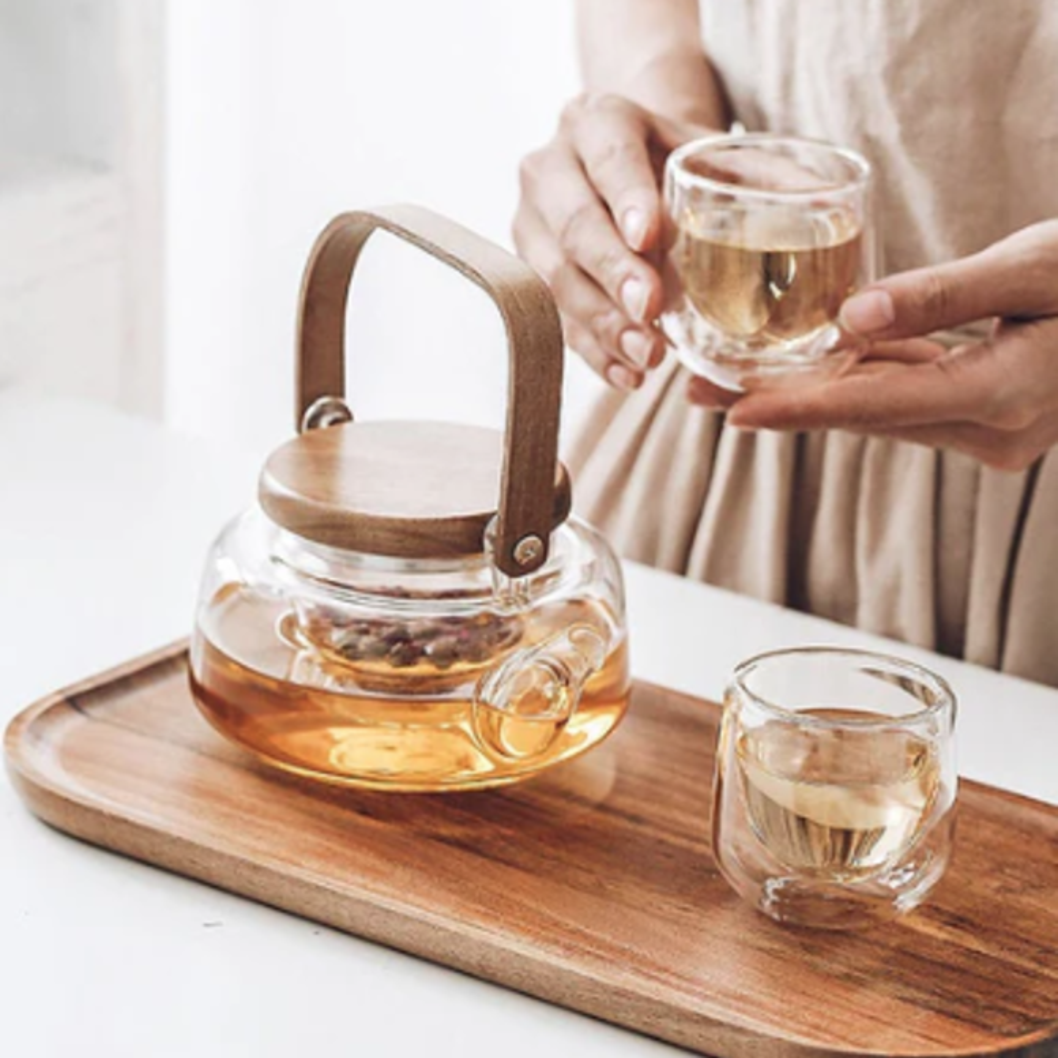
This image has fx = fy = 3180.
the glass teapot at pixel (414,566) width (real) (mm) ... 127
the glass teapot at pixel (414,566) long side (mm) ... 178
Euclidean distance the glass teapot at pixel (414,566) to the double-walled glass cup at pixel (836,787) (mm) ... 152
